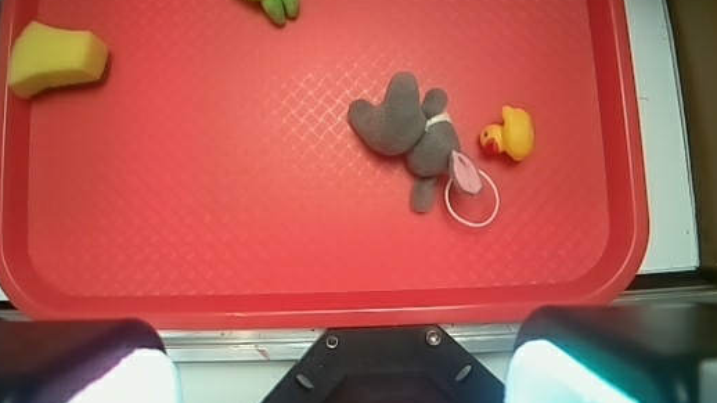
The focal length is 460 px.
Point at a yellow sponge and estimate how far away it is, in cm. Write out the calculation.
Position in the image: (58, 58)
Opposite edges: (10, 56), (106, 74)
Apparent size = sqrt((106 - 10)^2 + (74 - 56)^2) = 98 px
True size: about 6.4 cm
Depth = focal length * true size / apparent size = 460 * 6.4 / 98 = 30.0 cm
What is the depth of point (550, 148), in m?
0.30
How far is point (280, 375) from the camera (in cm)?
29.9
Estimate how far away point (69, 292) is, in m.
0.30
